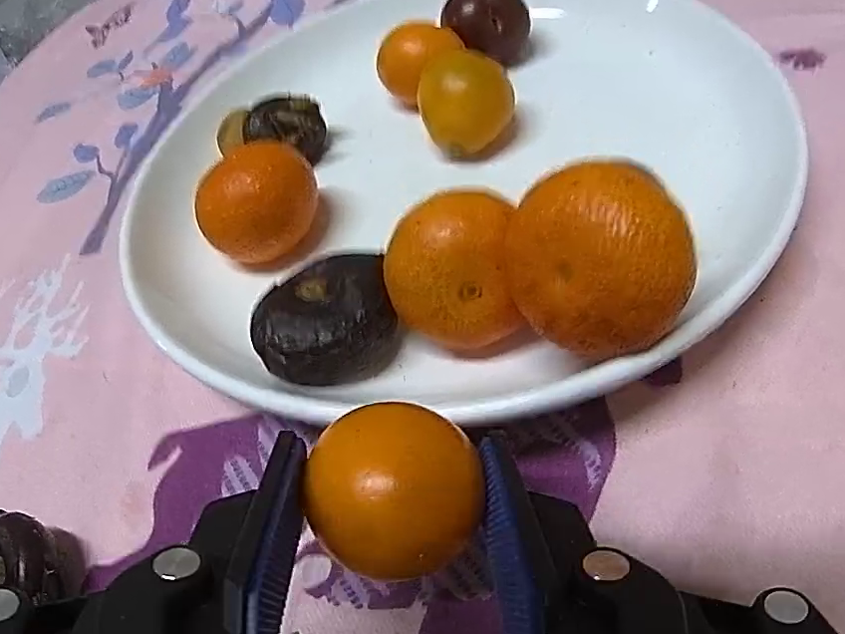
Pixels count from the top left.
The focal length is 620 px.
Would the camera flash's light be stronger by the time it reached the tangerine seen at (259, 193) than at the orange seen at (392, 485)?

no

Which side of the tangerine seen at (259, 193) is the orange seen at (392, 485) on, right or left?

right

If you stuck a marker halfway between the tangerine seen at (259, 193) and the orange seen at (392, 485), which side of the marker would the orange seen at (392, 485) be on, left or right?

right

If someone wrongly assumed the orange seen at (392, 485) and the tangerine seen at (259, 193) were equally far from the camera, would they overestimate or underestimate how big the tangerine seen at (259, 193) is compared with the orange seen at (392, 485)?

underestimate

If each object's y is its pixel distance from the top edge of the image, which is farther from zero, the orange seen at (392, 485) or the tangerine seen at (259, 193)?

the orange

